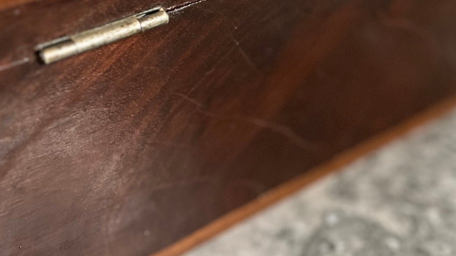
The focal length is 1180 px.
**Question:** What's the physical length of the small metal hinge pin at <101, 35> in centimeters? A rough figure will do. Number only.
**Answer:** 3

